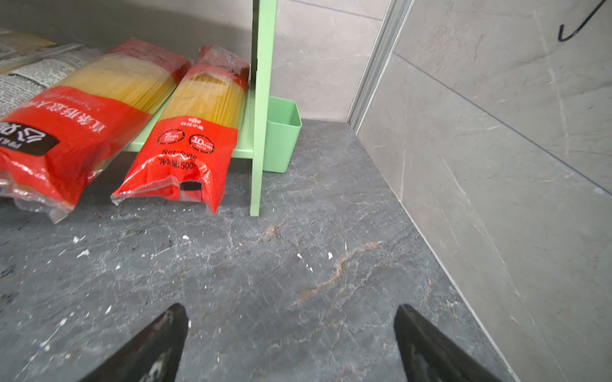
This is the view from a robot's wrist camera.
Q1. How far is the point at <471, 316> from me, looking through this camera?
A1. From the lens, the point at <471, 316> is about 297 mm away.

Q2. Determine whether the point at <224, 253> or the point at <457, 58> is closer to the camera.
A2. Comparing the point at <224, 253> and the point at <457, 58>, the smaller distance from the camera belongs to the point at <224, 253>.

Q3. What depth would a depth sensor at the camera report for the small green cup at <281, 132>?
A3. The small green cup at <281, 132> appears at a camera distance of 343 mm.

Q4. What's the 3D distance the point at <494, 245> to the small green cup at <281, 132>?
A4. From the point at <494, 245> to the small green cup at <281, 132> it is 367 mm.

Q5. Guess how far the point at <183, 360> is from the lens.
A5. The distance between the camera and the point at <183, 360> comes out to 212 mm.

Q6. Work out which of the point at <215, 327> and the point at <428, 84> is closer to the camera.
A6. Of the point at <428, 84> and the point at <215, 327>, the one nearer the lens is the point at <215, 327>.

